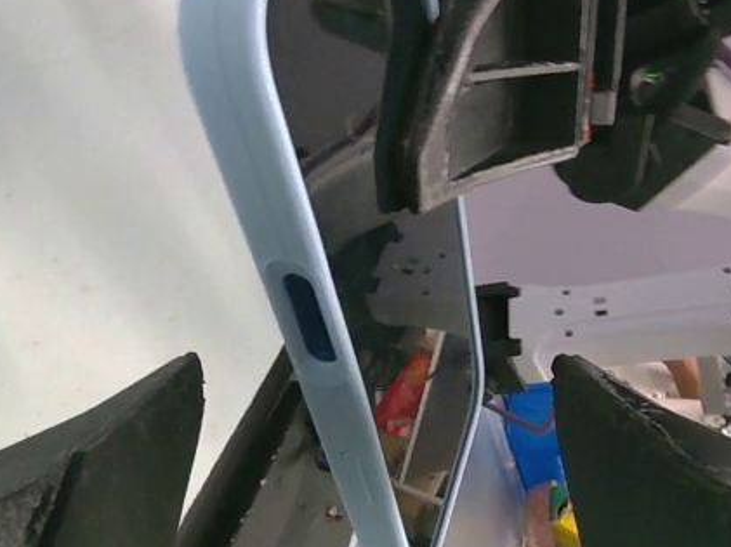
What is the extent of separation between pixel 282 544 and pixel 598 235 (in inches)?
22.09

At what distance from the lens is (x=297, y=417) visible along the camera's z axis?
1.599 ft

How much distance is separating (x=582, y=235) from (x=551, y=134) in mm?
683

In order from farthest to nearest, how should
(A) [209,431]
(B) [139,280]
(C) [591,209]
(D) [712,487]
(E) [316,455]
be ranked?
(C) [591,209] → (E) [316,455] → (A) [209,431] → (B) [139,280] → (D) [712,487]

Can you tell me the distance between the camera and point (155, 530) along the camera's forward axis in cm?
11.3

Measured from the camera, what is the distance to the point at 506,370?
0.50 meters

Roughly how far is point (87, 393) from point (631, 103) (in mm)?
278

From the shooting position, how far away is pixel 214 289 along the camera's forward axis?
0.43 meters

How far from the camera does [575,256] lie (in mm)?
852

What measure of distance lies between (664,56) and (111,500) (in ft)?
0.86

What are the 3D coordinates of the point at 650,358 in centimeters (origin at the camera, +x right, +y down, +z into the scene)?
(20.3, 6.1, 47.5)

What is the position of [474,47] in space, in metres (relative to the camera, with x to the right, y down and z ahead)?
(0.024, -0.050, 0.151)

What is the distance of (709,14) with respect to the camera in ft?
0.83

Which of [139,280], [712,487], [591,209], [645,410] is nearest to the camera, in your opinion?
[712,487]

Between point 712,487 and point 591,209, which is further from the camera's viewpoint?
point 591,209

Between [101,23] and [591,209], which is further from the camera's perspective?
[591,209]

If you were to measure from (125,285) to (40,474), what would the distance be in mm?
292

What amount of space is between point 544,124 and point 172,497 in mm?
132

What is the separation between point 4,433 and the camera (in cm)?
28.3

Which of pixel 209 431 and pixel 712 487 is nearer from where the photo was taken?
pixel 712 487

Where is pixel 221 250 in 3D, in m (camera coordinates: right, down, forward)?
(-0.094, -0.015, 0.445)

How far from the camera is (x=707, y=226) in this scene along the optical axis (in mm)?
787

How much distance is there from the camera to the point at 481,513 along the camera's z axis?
2.740ft
